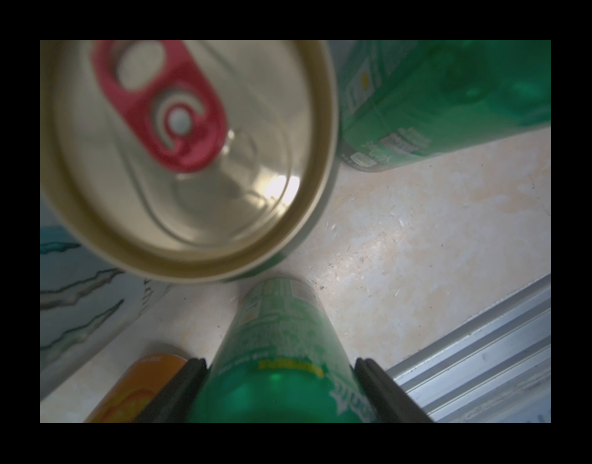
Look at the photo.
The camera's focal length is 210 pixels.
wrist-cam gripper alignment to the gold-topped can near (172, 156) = 18 mm left, then 84 mm up
